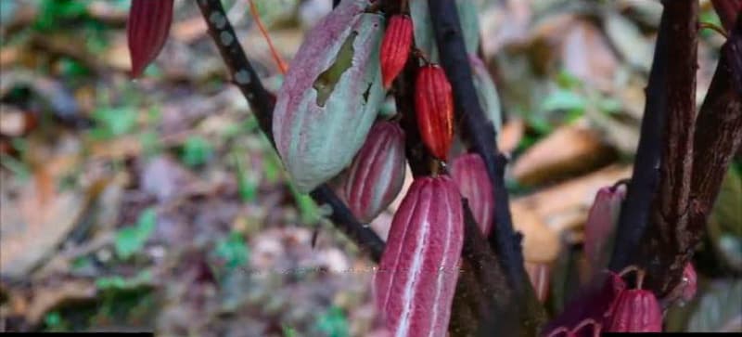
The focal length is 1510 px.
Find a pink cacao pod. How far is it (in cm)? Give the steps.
Location: (376, 172)
Edge pixels: (360, 220), (393, 123)
Apparent size = sqrt((393 - 360)**2 + (220 - 123)**2) = 102 px
Physical size ~ 11.0 cm
Depth = focal length * physical size / apparent size = 1510 * 11.0 / 102 = 162.8 cm
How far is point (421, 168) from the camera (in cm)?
158.1
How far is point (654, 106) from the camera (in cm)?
189.3
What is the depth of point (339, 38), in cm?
154.0
